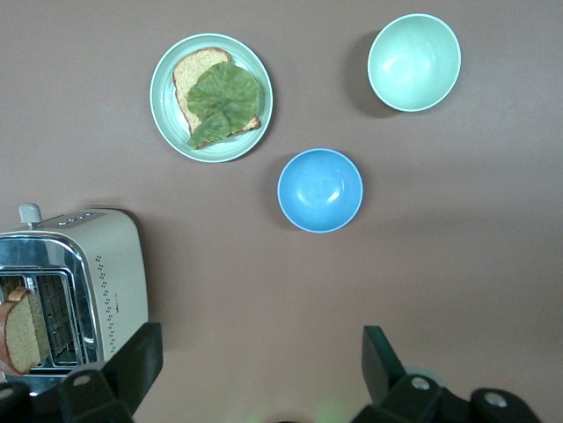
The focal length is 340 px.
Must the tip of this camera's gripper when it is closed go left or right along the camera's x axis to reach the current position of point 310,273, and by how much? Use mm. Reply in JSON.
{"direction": "right", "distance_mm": 60}

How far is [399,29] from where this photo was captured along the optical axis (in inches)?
19.98

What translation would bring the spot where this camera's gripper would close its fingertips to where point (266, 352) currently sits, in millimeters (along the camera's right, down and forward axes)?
(-25, 206, 505)

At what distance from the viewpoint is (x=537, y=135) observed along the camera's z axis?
1.849 ft

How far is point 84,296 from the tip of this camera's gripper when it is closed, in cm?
40.4

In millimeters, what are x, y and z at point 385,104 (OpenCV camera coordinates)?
(168, -184, 563)

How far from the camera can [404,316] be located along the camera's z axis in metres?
0.641

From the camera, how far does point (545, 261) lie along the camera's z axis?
608mm

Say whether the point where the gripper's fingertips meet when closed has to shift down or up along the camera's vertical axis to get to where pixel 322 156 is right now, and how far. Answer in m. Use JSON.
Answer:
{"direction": "up", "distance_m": 0.158}

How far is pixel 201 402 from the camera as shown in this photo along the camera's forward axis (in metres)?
0.700

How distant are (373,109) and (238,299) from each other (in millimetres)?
417

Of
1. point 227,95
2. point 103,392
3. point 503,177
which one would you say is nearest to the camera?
point 103,392

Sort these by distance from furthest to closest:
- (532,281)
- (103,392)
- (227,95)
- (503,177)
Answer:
(532,281), (503,177), (227,95), (103,392)

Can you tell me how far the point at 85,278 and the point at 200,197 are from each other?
224mm

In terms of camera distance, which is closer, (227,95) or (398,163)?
(227,95)

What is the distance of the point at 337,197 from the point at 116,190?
39.3 centimetres

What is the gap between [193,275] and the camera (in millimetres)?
641

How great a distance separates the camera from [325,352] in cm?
66.4

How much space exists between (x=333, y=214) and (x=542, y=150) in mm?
367

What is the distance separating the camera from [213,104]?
54.5 cm

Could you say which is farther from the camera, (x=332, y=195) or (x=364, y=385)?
(x=364, y=385)

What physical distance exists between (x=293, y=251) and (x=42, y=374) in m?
0.424

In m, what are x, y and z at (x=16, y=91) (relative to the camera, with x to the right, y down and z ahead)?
(-0.457, -0.211, 0.577)

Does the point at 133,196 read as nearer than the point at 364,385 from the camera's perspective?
Yes

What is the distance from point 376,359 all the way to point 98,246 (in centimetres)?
47.8

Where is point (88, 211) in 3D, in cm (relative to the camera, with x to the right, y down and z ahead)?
(-34.8, -0.8, 60.1)

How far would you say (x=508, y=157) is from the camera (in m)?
0.572
